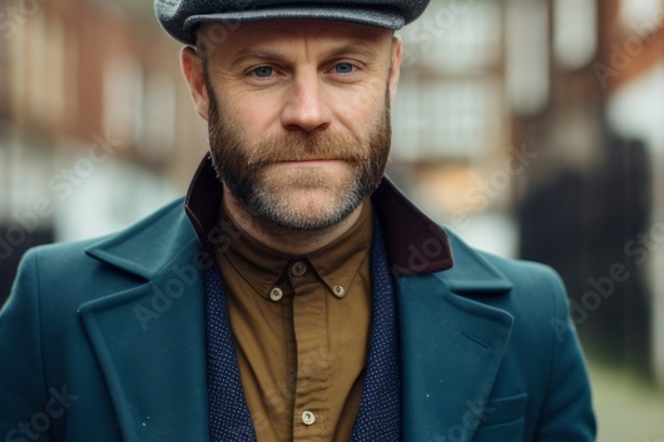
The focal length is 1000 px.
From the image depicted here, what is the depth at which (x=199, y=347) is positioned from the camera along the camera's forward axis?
179 centimetres

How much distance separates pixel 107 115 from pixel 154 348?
97.0 feet

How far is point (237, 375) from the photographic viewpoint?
1.78m

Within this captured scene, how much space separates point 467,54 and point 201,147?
78.2ft

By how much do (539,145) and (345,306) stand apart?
19.5 metres

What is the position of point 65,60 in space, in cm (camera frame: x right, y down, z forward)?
(-718, -432, 2705)

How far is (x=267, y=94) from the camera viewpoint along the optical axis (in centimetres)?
173

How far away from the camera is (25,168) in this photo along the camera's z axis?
24.6m

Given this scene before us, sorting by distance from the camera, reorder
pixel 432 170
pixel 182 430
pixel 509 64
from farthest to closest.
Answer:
pixel 432 170, pixel 509 64, pixel 182 430

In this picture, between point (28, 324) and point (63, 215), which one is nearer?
point (28, 324)

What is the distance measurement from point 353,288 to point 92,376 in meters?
0.52

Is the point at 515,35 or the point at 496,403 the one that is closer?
the point at 496,403

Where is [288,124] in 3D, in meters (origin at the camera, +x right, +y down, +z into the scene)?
(-0.07, -0.16, 1.70)

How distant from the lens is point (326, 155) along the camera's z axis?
1718mm

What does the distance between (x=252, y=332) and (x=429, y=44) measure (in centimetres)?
5426

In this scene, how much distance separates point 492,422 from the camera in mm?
1822

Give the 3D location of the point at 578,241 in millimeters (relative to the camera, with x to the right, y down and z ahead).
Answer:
(3558, 292, 14504)

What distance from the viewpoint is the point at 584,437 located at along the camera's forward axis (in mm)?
1892

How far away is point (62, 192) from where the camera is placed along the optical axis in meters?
26.2

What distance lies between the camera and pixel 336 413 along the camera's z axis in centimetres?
177

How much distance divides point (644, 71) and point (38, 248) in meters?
11.7

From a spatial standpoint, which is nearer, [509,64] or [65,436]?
[65,436]

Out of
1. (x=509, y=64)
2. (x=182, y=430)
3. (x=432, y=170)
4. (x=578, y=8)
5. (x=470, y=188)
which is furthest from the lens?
(x=432, y=170)
